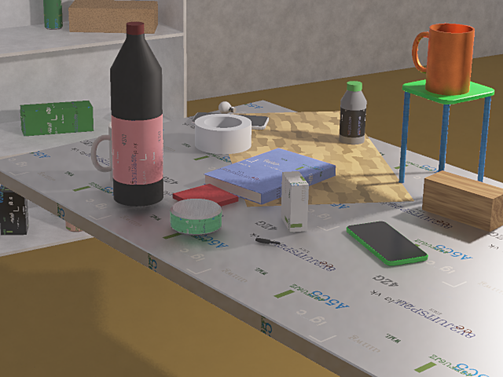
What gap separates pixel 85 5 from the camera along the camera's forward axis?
3.289 metres

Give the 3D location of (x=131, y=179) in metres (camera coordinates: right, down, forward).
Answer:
(-0.205, -0.015, 1.959)

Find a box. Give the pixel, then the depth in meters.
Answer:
(295, 201), 1.860 meters

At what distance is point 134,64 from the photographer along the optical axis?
1.896 meters

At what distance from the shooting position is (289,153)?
218.7 cm

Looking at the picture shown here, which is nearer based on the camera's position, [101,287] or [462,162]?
[101,287]

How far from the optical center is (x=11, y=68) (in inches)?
132.71

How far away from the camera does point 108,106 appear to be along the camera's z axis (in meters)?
3.576

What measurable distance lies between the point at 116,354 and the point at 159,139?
90.8cm

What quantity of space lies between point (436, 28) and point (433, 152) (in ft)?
7.069

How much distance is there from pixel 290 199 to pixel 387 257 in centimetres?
19.4

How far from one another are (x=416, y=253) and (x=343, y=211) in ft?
0.706

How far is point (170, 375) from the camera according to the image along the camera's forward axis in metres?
2.624

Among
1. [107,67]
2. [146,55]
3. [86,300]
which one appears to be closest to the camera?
[146,55]

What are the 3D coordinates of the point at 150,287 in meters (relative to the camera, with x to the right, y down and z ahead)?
(-0.270, 0.266, 3.053)

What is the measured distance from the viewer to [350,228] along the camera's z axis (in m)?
1.877

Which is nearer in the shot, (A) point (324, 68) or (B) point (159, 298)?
(B) point (159, 298)

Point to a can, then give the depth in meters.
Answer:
(196,217), 1.846 meters

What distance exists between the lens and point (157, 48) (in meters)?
3.470
